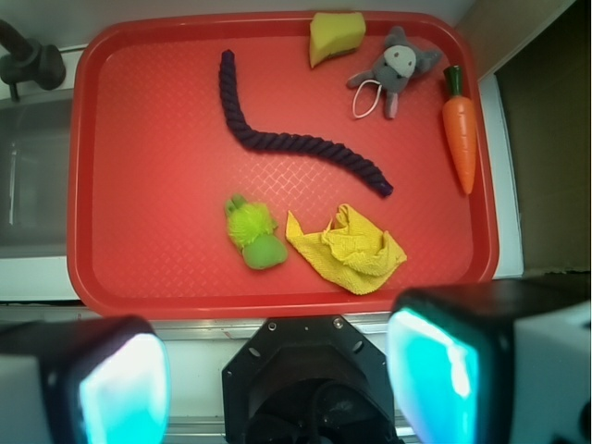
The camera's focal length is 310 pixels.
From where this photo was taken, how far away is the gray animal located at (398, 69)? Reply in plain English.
Roughly 28.5 cm from the viewpoint.

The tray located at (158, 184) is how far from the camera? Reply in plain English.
It's roughly 30.2 cm from the lens.

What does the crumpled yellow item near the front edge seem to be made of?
It looks like a soft, textured fabric.

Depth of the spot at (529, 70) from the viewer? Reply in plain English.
About 27.9 cm from the camera.

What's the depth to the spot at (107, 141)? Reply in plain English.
Close to 30.6 cm.

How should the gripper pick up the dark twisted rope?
Pinch across its thickness and lift slowly

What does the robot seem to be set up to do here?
Pick up objects from a tray

